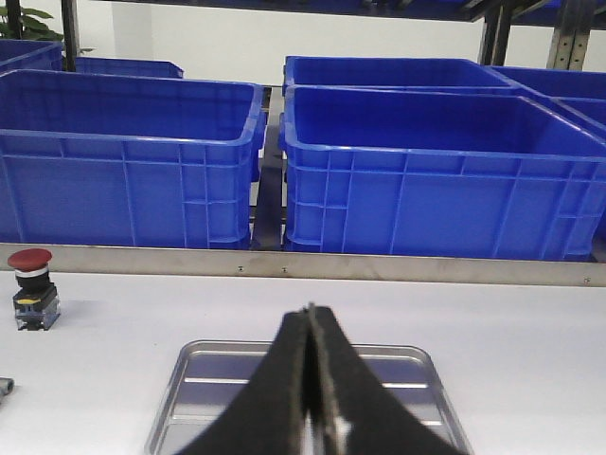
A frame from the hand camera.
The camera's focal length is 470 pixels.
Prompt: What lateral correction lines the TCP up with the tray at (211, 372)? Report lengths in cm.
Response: left 8.5 cm

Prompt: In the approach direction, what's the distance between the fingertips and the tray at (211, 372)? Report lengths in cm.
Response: 25.0 cm

